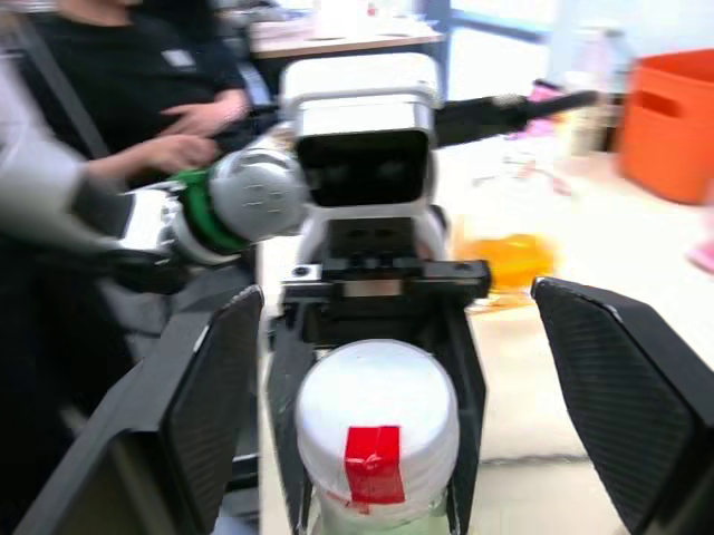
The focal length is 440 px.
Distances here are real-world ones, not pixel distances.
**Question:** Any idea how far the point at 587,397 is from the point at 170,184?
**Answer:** roughly 29.5 cm

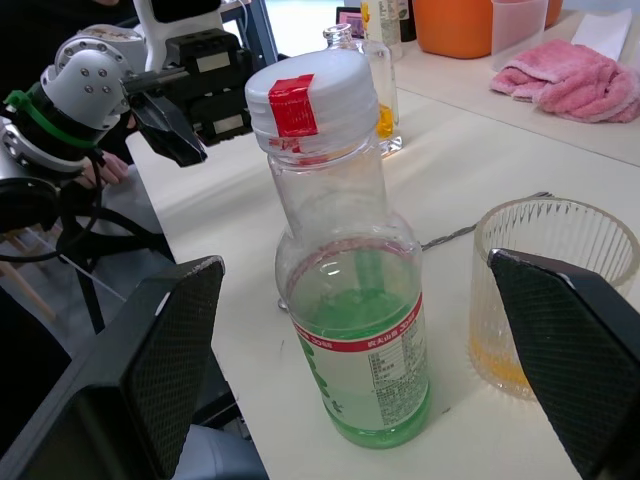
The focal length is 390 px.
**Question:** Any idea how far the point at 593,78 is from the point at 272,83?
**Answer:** roughly 45.8 cm

